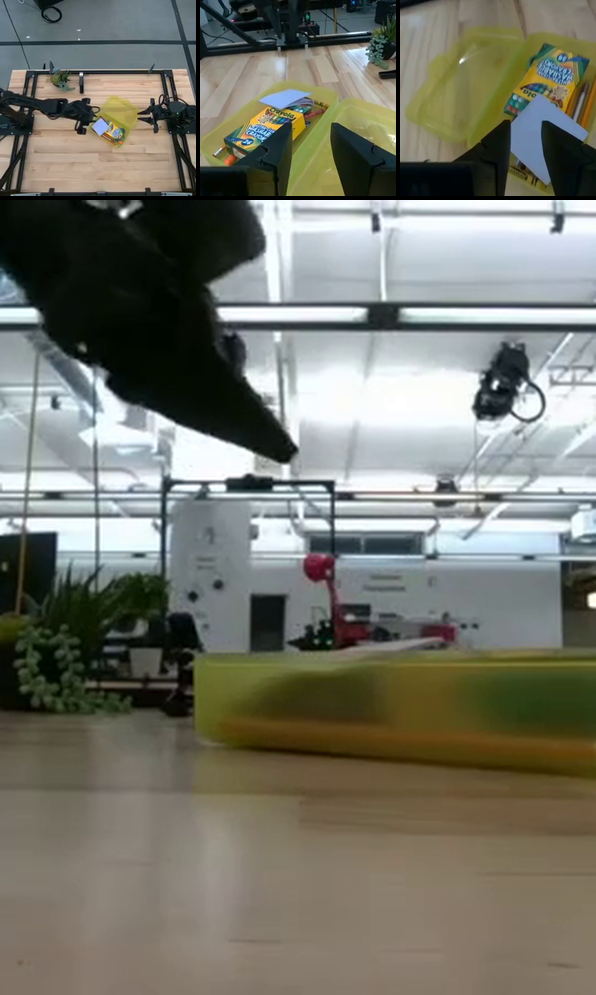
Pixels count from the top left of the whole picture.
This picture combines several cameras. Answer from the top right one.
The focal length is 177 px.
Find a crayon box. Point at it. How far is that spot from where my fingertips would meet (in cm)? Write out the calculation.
Where the fingertips would meet: pixel (529, 130), depth ≈ 11.0 cm
Crayon box: pixel (552, 76), depth ≈ 24.9 cm
Forward = object depth − fingertip depth = 24.9 − 11.0 = 13.9 cm
Right of the fingertips ≈ 4.6 cm
Down from the fingertips ≈ -5.2 cm
Straight-line distance = √(forward² + right² + down²) = √(13.9² + 4.6² + (-5.2)²) = 15.5 cm
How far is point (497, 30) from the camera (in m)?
0.363
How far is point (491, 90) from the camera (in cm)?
30.0
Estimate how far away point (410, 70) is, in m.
0.360
